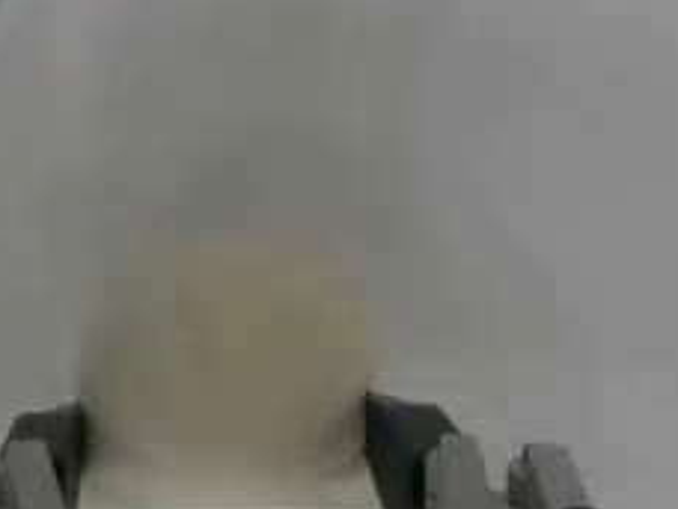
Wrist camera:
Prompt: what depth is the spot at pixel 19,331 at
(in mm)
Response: around 224 mm

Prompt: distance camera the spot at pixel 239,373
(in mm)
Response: around 225 mm

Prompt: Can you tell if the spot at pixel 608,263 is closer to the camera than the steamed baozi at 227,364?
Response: no

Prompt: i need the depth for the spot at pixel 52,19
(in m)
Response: around 0.209 m

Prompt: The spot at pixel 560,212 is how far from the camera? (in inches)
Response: around 10.7 in

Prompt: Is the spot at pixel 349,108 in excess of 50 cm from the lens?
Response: no

